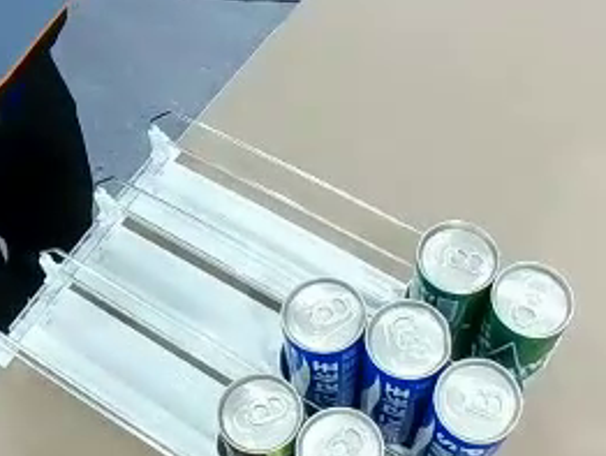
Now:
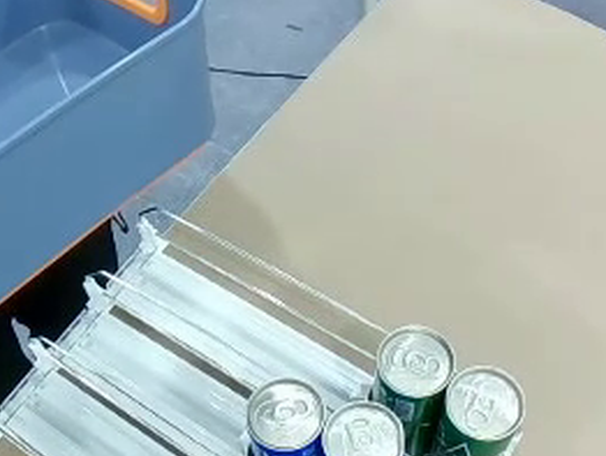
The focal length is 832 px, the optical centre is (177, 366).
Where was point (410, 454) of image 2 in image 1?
[455, 355]
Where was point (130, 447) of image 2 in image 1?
[150, 363]
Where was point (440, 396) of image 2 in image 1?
[485, 293]
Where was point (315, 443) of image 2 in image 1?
[356, 345]
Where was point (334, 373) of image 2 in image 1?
[362, 281]
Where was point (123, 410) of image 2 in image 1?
[141, 325]
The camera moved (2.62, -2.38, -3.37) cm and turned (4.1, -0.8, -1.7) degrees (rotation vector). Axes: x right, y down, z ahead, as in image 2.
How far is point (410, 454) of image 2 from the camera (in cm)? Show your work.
Same point in image 1: (455, 355)
Lens distortion: too large to triangulate
Depth by eye ≈ 57.9 cm
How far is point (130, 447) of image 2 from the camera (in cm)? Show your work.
Same point in image 1: (150, 363)
Lens distortion: small
Without the rotation = (150, 363) rotated by (-4.1, 0.8, 1.7) degrees = (161, 422)
Parallax in x = 161 − 130 = 31 px
Pixels from centre = 161 − 177 = -16 px
Depth = (focal length × move right − pixels from centre × move ahead) ÷ parallax = (832 × 2.62 − (-16) × (-3.37)) ÷ 31 = (2179.84 − 53.92) ÷ 31 = 2125.92 ÷ 31 = 68.6 cm
